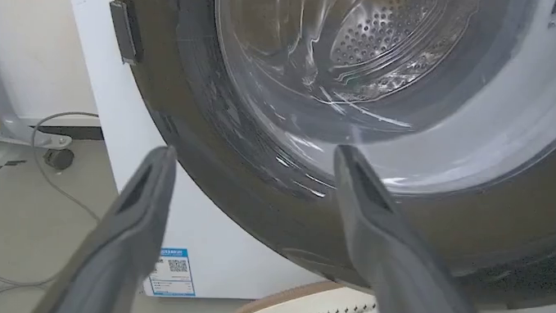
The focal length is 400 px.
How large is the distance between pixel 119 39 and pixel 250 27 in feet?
0.44

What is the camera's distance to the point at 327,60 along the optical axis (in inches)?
18.10

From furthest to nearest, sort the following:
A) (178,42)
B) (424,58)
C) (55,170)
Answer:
(55,170), (424,58), (178,42)

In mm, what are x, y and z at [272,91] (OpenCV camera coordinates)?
(-8, -76, 465)

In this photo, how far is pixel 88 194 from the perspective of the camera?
92.2 centimetres

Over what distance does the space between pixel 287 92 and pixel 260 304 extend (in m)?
0.26

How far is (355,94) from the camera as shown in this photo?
476 mm

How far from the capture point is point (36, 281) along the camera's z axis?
0.72 meters

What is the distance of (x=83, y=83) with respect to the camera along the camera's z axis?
103.2 centimetres

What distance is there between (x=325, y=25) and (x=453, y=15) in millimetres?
137

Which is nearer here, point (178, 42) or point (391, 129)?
point (178, 42)

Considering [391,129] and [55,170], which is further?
[55,170]

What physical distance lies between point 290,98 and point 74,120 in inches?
33.61

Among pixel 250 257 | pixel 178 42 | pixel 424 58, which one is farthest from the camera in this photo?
pixel 250 257

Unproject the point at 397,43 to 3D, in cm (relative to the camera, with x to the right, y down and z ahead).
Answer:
(13.3, -12.7, 44.8)

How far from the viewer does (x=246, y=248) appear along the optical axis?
58.0 cm

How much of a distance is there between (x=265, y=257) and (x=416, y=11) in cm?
38.0

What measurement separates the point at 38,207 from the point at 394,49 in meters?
0.84

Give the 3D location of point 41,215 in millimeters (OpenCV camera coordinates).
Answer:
(-524, 132, 865)

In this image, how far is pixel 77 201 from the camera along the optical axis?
0.90 metres

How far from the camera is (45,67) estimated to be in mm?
1010

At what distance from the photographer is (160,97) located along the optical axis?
413 mm
